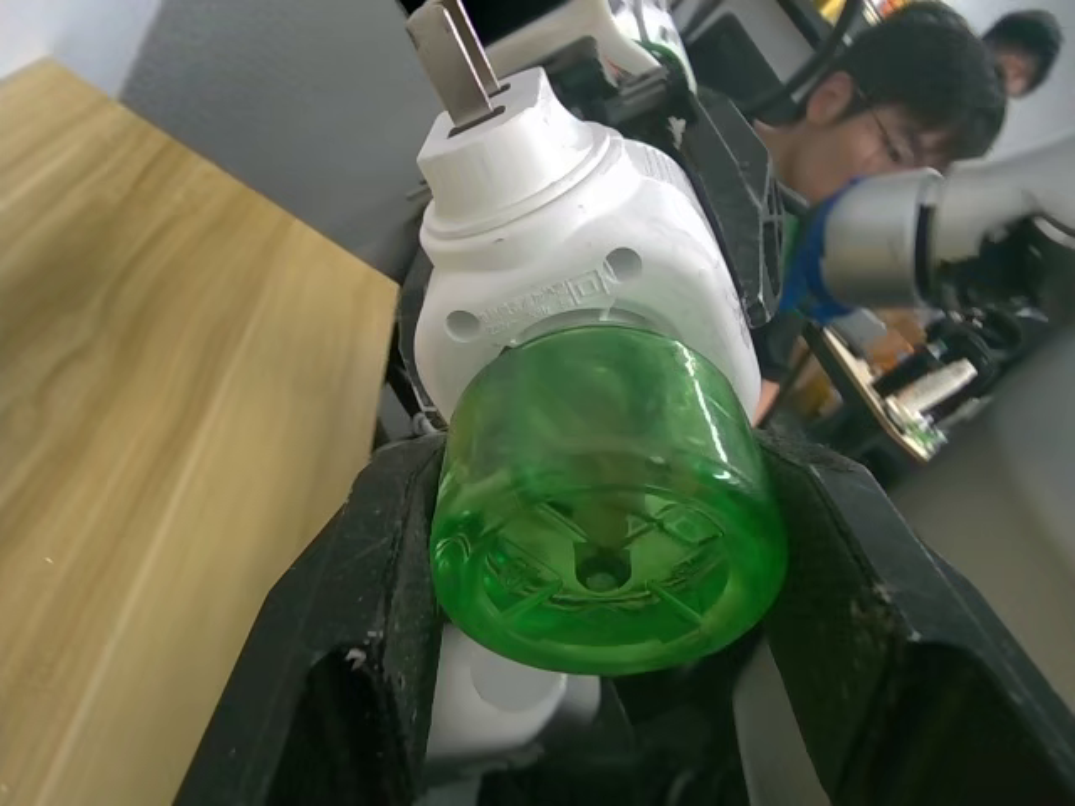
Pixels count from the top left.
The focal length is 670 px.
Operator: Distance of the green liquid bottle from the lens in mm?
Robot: Depth: 71 mm.
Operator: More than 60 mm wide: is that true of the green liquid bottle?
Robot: No
